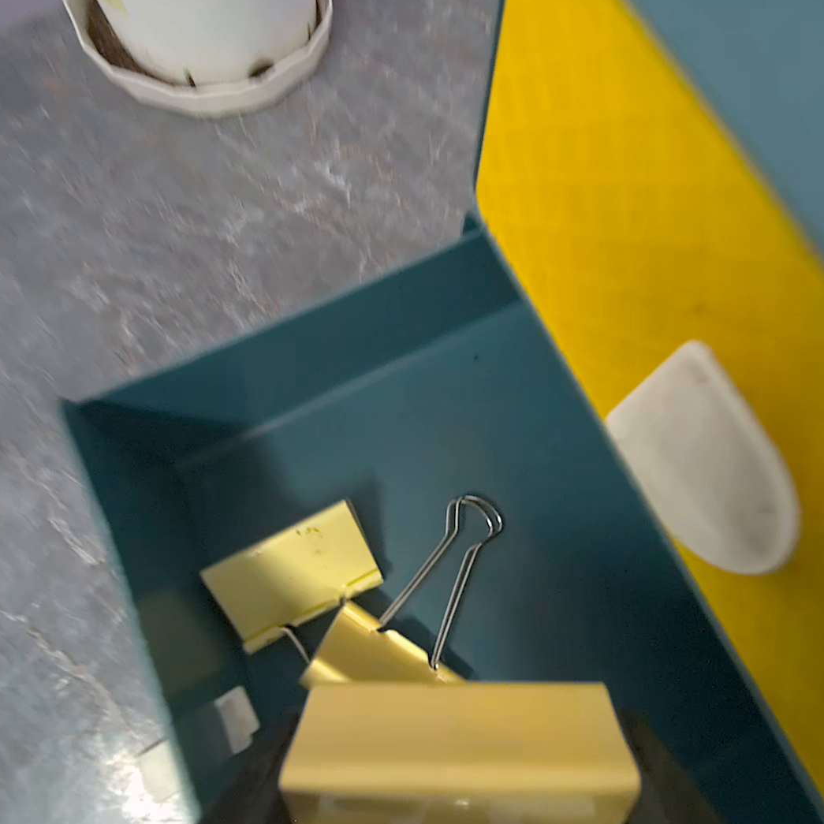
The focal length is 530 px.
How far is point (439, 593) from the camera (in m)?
0.194
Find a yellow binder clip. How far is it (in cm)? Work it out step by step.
Pixel: (460, 762)
Edges: (285, 804), (636, 804)
Size in pixels = 636 − 285 = 351 px
Actual size ≈ 4.7 cm
Depth = focal length × actual size / size in pixels = 530 × 4.7 / 351 = 7.1 cm
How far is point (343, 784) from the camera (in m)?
0.070
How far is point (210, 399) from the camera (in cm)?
17.8
